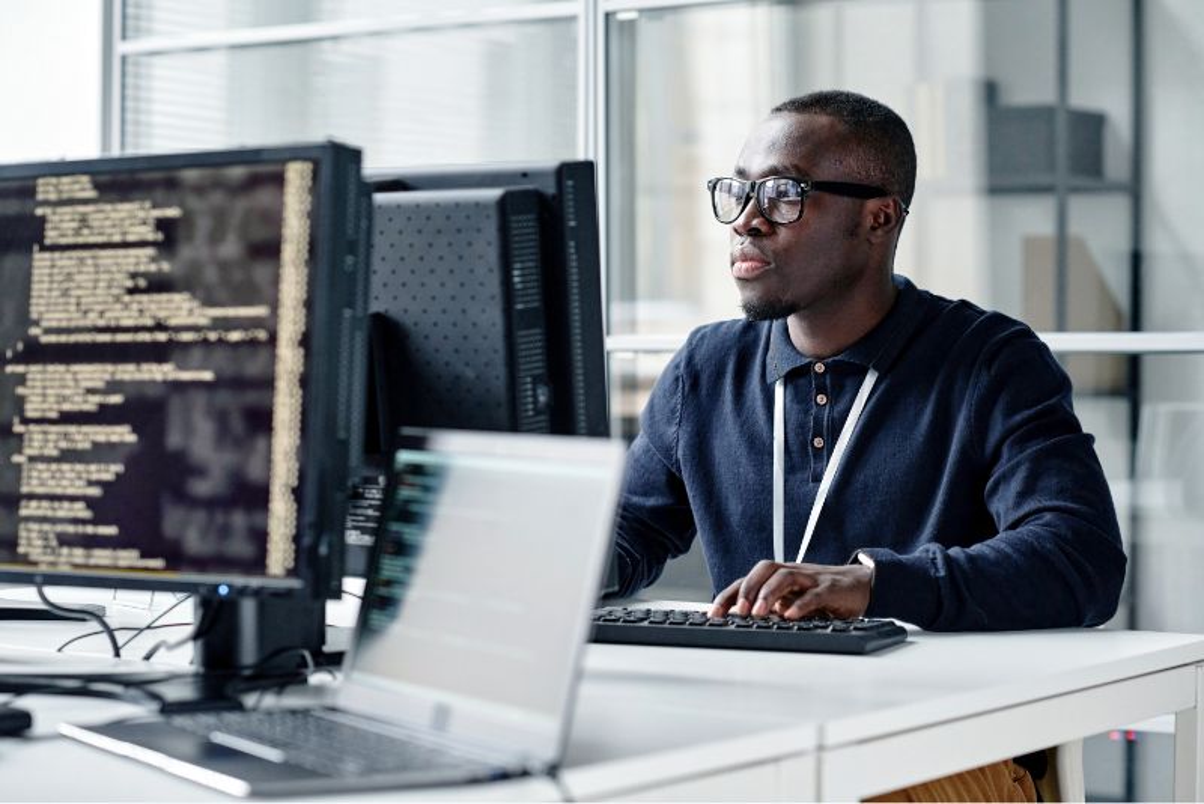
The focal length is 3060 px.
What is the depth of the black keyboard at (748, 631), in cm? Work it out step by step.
Edge pixels: (591, 623), (907, 638)
True size ≈ 32.6 cm
Size in pixels = √((907 − 591)² + (638 − 623)²) = 316 px
Depth = focal length × true size ÷ size in pixels = 3060 × 32.6 ÷ 316 = 315.7 cm
